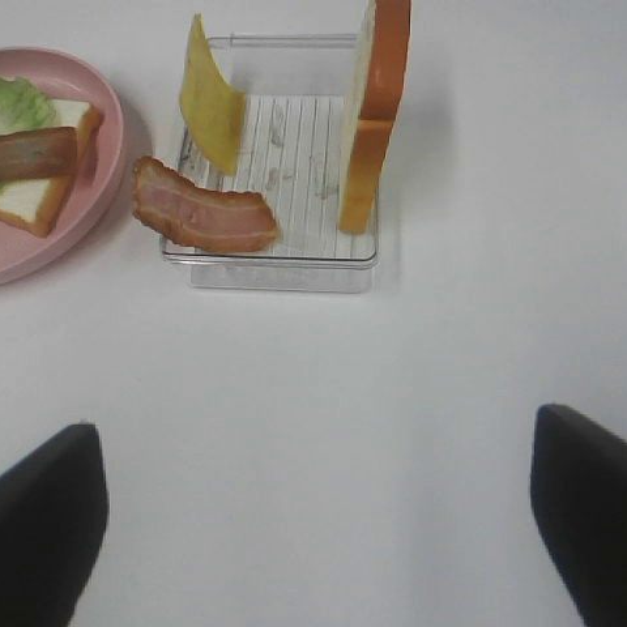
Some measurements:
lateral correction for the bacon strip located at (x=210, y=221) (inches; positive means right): -2.2
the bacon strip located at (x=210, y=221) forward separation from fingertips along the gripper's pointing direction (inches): 12.3
